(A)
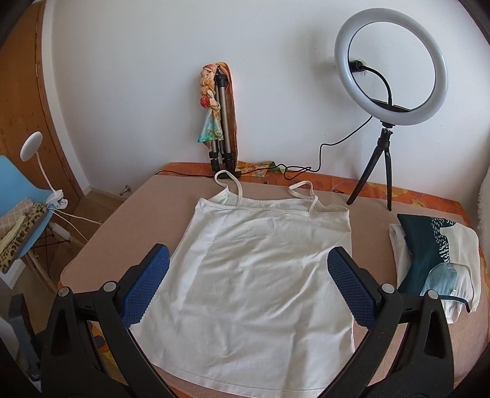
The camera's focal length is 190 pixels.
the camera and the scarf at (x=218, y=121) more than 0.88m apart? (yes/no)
No.
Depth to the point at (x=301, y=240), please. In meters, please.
~0.354m.
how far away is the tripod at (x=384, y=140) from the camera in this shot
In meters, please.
~0.334m.
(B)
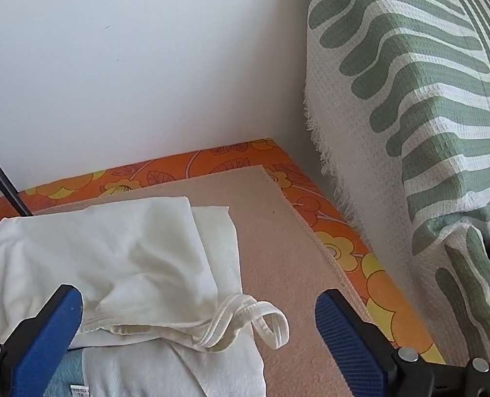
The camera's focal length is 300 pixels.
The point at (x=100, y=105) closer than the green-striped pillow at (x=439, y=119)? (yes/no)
No.
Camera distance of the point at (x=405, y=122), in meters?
~0.323m.
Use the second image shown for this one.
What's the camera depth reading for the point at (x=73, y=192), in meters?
~0.420m.
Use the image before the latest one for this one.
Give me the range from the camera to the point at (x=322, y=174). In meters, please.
~0.546m.
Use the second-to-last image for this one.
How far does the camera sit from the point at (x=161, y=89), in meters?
~0.530m.
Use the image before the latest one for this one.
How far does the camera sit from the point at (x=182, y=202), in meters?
~0.504m.
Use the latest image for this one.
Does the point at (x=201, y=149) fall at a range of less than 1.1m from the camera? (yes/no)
Yes.
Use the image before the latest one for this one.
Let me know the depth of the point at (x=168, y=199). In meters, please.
~0.523m.
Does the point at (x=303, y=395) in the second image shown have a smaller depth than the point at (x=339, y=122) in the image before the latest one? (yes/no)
Yes.
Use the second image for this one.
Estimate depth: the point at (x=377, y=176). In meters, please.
~0.377m.
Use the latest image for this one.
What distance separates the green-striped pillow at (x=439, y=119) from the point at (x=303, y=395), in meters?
~0.309m.
